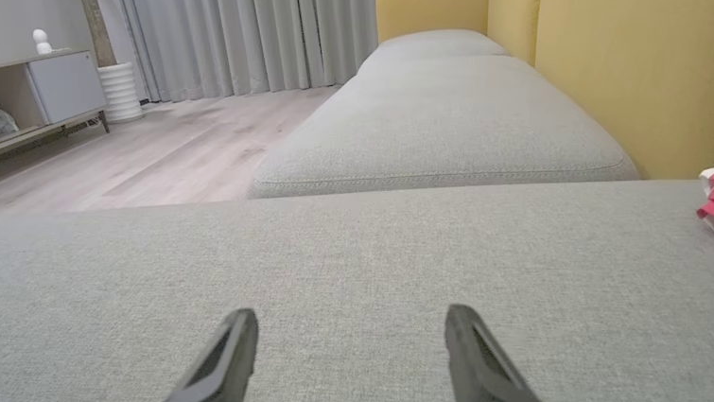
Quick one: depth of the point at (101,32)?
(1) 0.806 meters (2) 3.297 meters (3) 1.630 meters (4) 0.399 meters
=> 2
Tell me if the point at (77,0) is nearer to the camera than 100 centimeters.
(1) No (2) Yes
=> 1
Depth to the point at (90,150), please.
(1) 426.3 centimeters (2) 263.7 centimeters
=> 2
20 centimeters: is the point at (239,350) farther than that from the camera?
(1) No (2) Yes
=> 1
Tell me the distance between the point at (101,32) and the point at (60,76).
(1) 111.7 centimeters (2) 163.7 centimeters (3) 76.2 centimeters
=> 3
